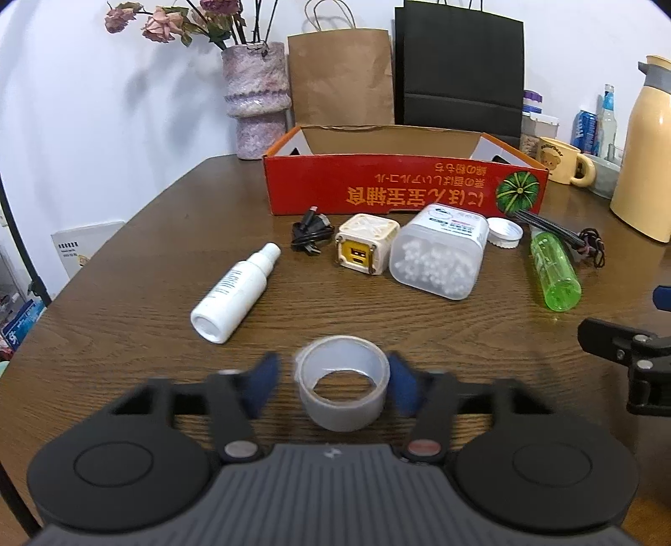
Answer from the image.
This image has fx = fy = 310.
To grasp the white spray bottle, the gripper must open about 3cm.
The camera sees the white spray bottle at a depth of 20cm.
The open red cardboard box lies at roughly 32cm from the camera.
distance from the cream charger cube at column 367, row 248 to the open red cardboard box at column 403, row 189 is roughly 12cm
